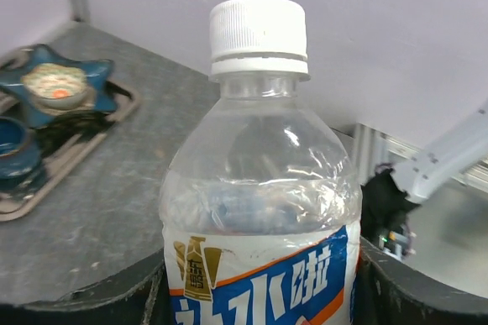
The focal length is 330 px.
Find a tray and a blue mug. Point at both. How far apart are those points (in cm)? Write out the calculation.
Tray: pixel (76, 133), depth ≈ 58.1 cm
Blue mug: pixel (19, 149), depth ≈ 46.8 cm
Gap in the image plane ≈ 4.6 cm
Depth gap = 58.1 - 46.8 = 11.3 cm
Straight-line distance = √(gap in the image plane² + depth gap²) = √(4.6² + 11.3²) = 12.2 cm
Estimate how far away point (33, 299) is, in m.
0.423
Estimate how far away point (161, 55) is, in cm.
78.0
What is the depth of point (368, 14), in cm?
63.8
